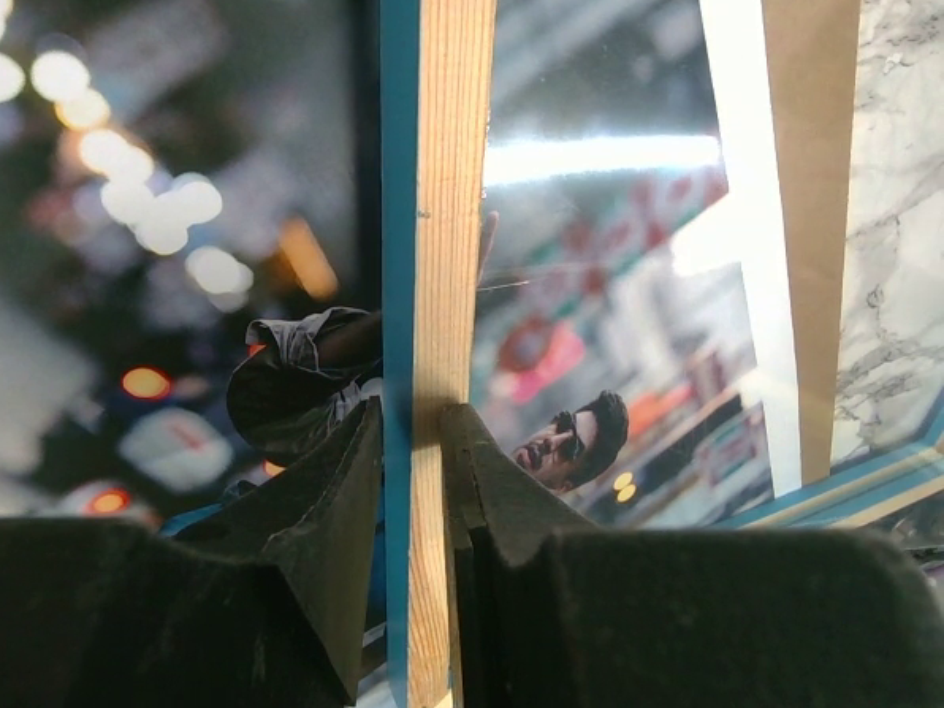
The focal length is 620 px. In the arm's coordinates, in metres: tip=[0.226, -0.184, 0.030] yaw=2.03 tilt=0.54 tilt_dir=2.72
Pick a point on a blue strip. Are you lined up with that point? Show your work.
Blue strip: at (396, 404)
Where the gripper would land: (409, 410)
Error right in the picture ≈ 0.000 m
Error up in the picture ≈ -0.003 m
Picture right, in the arm's axes = (cos(yaw), sin(yaw)) = (cos(2.03), sin(2.03)) = (-0.443, 0.896)
Picture up, in the arm's axes = (-sin(yaw), cos(yaw)) = (-0.896, -0.443)
Move = error right · picture right + error up · picture up = 0.000 · (-0.443, 0.896) + (-0.003) · (-0.896, -0.443) = (0.003, 0.001) m
Goal = tip + move = (0.226, -0.184) + (0.003, 0.001) = (0.229, -0.183) m
Distance to move = √(0.003² + 0.001²) = 0.003 m
Lined up (within 0.02 m)? 0.003 < 0.02, so yes
